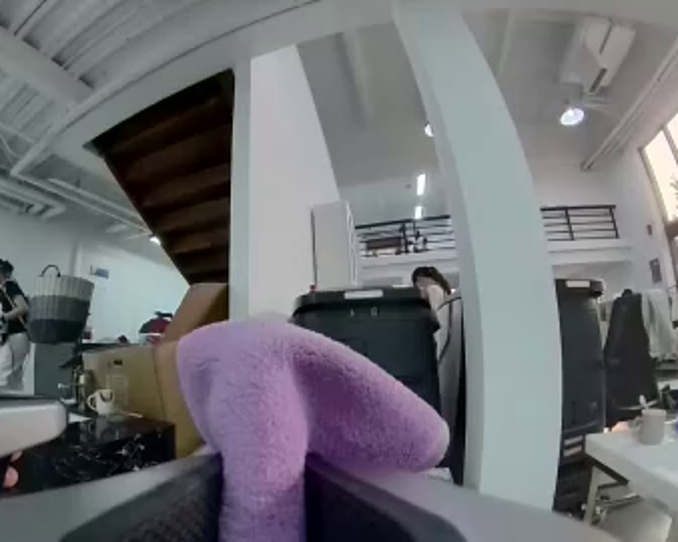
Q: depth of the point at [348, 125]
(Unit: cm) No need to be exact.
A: The camera is 447 centimeters from the point at [348, 125].
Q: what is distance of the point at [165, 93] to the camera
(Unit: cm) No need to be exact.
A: Estimated at 154 centimeters.
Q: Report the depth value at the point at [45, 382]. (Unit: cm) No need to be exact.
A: Close to 112 centimeters.
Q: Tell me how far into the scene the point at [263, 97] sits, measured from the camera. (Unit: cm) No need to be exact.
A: The depth is 157 centimeters.
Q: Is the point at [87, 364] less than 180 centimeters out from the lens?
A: Yes.
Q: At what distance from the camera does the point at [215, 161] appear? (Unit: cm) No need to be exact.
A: The point at [215, 161] sits about 216 centimeters away.
